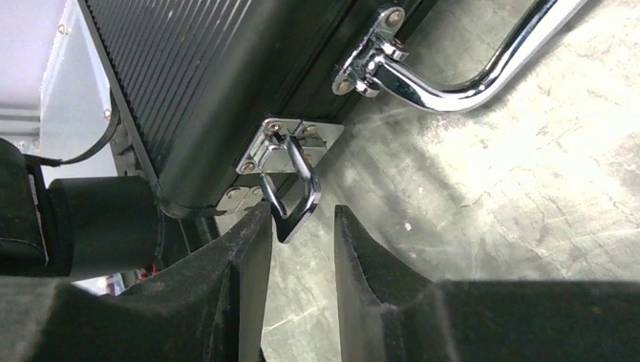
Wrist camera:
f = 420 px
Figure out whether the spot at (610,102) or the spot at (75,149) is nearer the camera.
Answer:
the spot at (610,102)
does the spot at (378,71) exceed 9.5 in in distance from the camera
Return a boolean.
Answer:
false
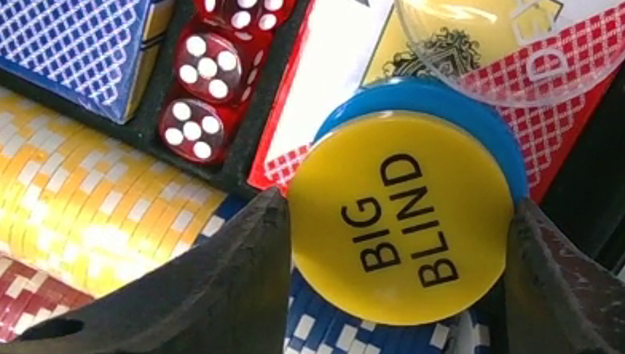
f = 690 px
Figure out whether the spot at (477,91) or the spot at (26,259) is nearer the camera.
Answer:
the spot at (477,91)
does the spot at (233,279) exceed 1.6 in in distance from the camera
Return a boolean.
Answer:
true
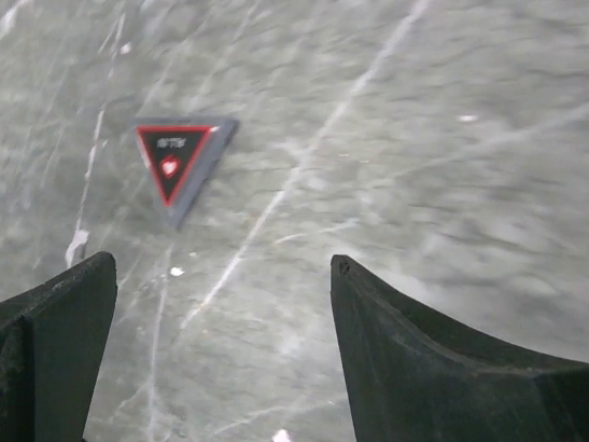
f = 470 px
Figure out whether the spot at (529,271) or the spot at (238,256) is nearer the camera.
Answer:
the spot at (529,271)
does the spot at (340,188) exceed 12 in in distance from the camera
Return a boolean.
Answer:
false
